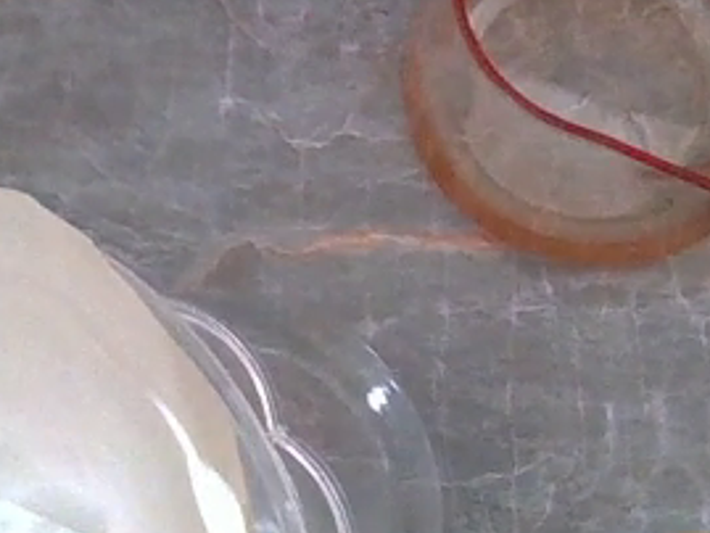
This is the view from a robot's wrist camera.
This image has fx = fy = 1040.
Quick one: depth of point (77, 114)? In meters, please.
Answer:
0.308 meters
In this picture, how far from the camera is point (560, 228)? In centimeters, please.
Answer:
28.8 centimeters
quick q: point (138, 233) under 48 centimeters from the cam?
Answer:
yes
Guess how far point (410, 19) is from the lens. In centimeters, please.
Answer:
30.1 centimeters
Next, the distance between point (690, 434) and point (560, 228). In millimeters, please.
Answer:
64 millimeters
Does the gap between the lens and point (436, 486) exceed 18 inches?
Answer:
no
